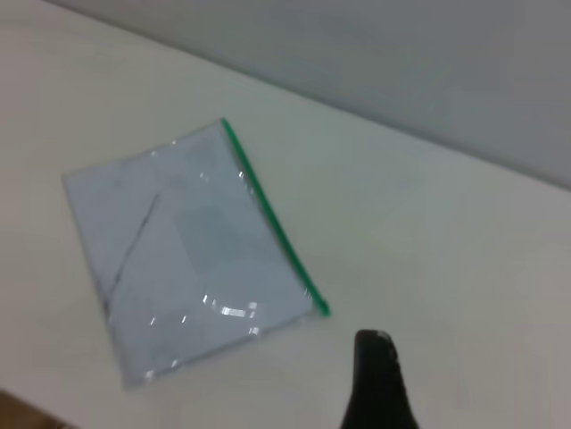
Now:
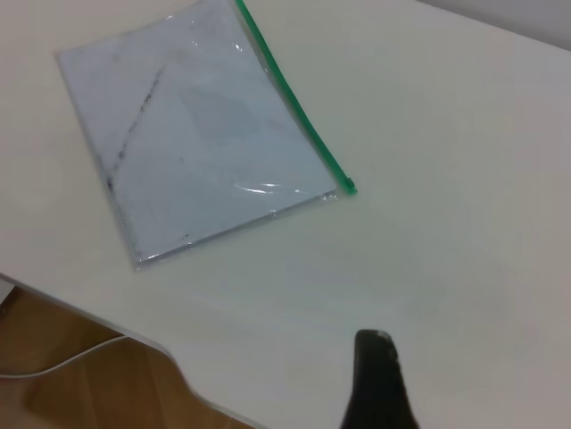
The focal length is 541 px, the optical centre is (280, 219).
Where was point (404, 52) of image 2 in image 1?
[375, 180]
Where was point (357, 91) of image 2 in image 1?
[332, 217]
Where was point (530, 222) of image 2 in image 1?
[484, 346]
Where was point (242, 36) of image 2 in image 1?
[232, 165]
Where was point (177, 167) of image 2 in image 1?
[168, 290]
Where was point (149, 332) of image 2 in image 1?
out of view
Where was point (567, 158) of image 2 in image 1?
[519, 284]
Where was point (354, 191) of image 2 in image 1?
[329, 313]
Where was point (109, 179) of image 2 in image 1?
[106, 301]
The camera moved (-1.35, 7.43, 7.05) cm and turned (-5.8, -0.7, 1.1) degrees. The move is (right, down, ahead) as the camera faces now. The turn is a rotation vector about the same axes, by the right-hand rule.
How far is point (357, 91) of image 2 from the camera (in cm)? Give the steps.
Match in image 1: (332, 217)
Lens distortion: small
With the camera's turn undone = (332, 217) rotated by (5.8, 0.7, -1.1) degrees = (338, 161)
Disparity in y = 161 - 91 = 70 px
Pixels from centre = 161 - 219 = -58 px
Depth = (focal length × move down - pixels from centre × move ahead) / disparity = (541 × 7.43 - (-58) × 7.05) / 70 = (4019.63 - (-408.9)) / 70 = 4428.53 / 70 = 63.3 cm
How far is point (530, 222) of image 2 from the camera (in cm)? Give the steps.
Match in image 1: (484, 346)
Lens distortion: small
With the camera's turn undone = (484, 346) rotated by (5.8, 0.7, -1.1) degrees = (490, 286)
Disparity in y = 286 - 222 = 64 px
Pixels from centre = 286 - 219 = 67 px
Depth = (focal length × move down - pixels from centre × move ahead) / disparity = (541 × 7.43 - 67 × 7.05) / 64 = (4019.63 - 472.35) / 64 = 3547.28 / 64 = 55.4 cm
